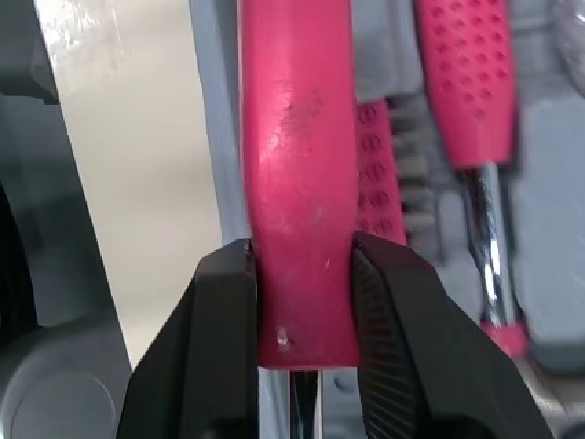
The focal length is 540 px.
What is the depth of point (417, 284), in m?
0.074
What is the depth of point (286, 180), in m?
0.089
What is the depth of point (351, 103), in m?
0.091
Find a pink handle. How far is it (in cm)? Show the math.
Pixel: (296, 50)
Endpoints: (242, 126), (354, 123)
Size in the image = √((354 - 242)² + (126 - 123)²) = 112 px
Real size ≈ 1.9 cm
Depth = focal length · real size / size in the image = 540 · 1.9 / 112 = 9.2 cm
